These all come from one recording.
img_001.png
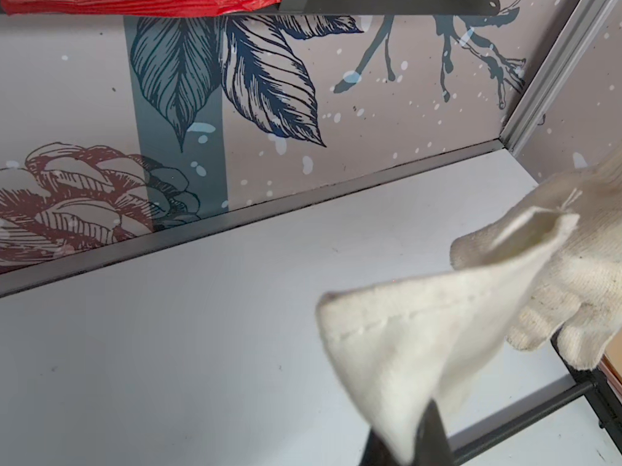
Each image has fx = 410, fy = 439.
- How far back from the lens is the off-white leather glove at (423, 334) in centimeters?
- 7.2 centimeters
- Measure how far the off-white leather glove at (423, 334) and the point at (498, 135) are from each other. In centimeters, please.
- 84.8 centimeters
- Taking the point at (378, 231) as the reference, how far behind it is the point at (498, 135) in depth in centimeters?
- 22.9 centimeters
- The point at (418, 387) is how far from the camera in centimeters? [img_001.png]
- 7.3 centimeters
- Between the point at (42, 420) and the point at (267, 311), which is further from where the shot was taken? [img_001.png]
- The point at (267, 311)
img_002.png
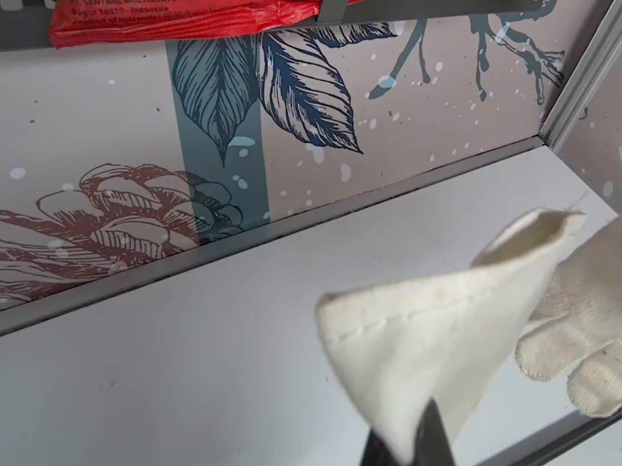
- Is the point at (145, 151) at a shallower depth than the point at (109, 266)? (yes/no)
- Yes
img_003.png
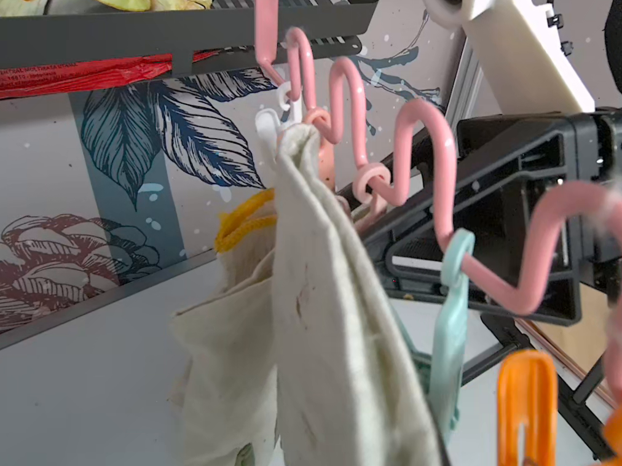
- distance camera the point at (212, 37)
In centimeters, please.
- 33.9 centimeters
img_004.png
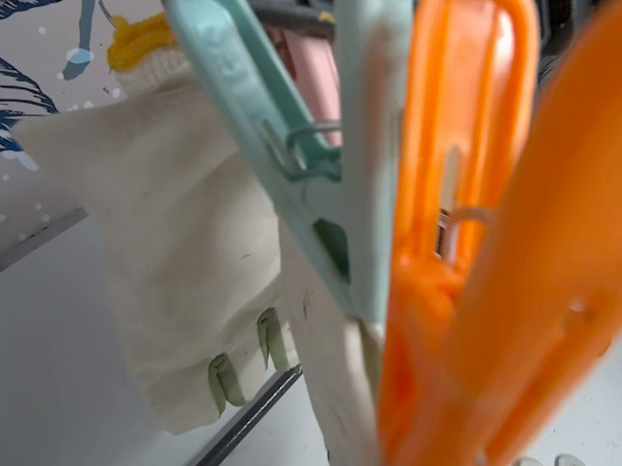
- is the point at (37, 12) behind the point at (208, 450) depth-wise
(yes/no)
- Yes
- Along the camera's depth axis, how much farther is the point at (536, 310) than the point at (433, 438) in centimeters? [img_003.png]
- 6.5 centimeters
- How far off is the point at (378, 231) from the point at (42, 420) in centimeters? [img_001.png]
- 37.5 centimeters
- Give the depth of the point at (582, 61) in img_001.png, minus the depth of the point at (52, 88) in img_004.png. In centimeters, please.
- 8.7 centimeters
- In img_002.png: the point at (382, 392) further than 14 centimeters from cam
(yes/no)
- No
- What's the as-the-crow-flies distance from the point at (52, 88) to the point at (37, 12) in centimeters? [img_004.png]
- 7.8 centimeters
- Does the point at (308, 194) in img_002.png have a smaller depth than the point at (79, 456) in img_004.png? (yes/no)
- No
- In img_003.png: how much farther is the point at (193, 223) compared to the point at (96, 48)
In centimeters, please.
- 36.2 centimeters
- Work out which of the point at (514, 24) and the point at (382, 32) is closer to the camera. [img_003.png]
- The point at (514, 24)
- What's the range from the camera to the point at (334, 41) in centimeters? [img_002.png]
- 44.1 centimeters
